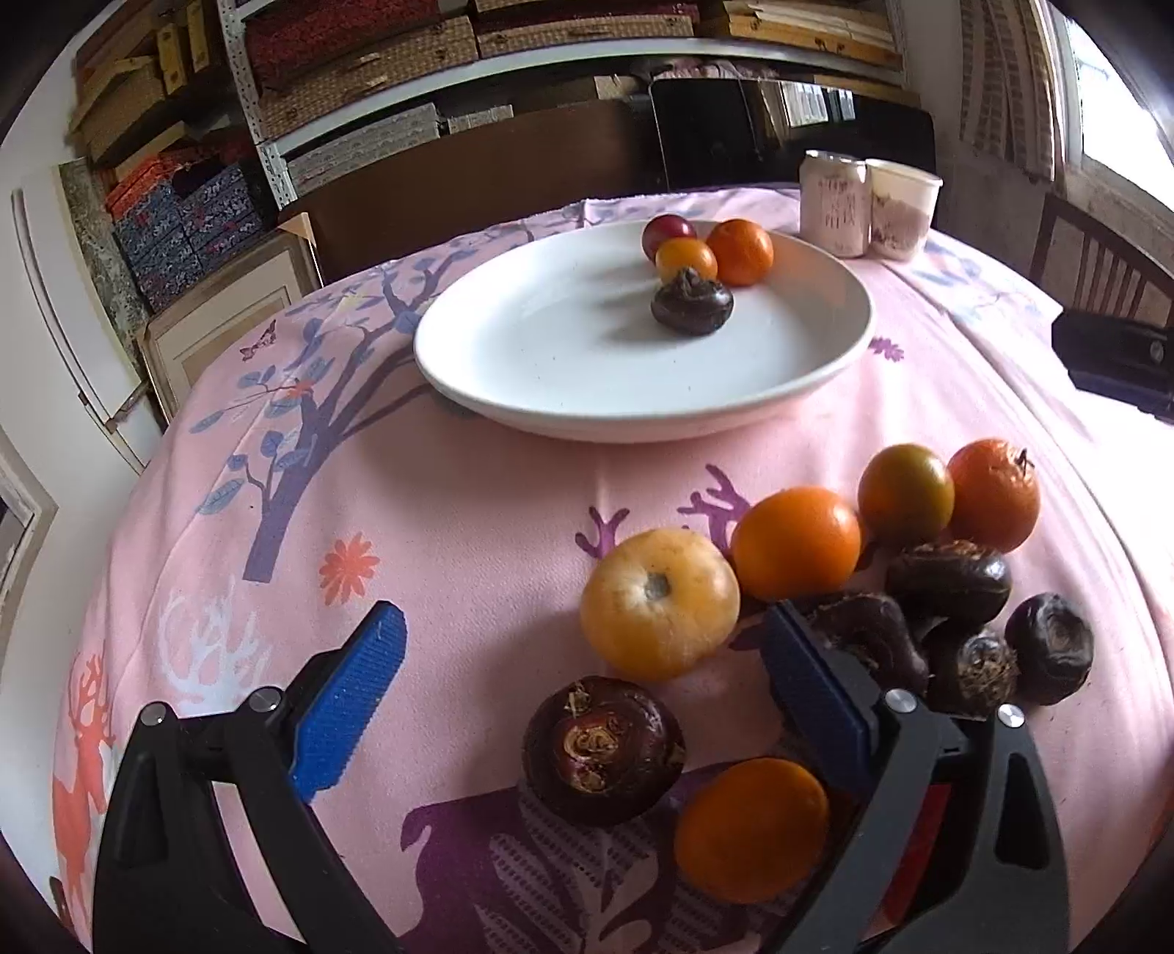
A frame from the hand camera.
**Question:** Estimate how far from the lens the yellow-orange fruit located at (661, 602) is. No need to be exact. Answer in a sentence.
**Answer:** From the viewpoint of this photo, the yellow-orange fruit located at (661, 602) is 11 cm away.

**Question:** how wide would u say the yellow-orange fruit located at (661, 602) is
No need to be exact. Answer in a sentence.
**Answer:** Edge to edge, the yellow-orange fruit located at (661, 602) spans 4 cm.

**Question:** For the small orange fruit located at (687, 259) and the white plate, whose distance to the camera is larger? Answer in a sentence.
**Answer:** Between the small orange fruit located at (687, 259) and the white plate, the object deeper in the scene is the small orange fruit.

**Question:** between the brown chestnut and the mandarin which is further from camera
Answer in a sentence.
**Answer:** Of the brown chestnut and the mandarin, the more distant from the viewpoint is the mandarin.

